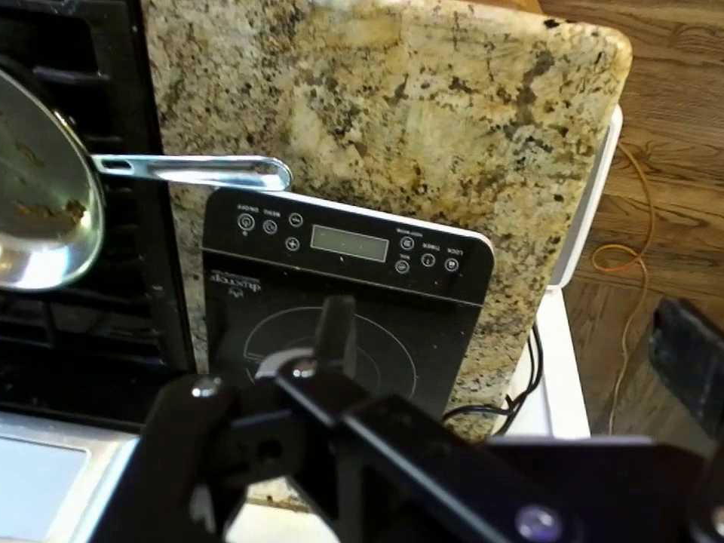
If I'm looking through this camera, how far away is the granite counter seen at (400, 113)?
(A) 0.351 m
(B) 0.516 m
(B) 0.516 m
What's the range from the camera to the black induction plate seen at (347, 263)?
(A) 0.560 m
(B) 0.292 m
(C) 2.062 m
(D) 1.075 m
(A) 0.560 m
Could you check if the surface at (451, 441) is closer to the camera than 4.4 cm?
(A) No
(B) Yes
(A) No
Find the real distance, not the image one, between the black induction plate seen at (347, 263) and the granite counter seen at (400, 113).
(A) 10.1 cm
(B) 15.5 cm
(B) 15.5 cm
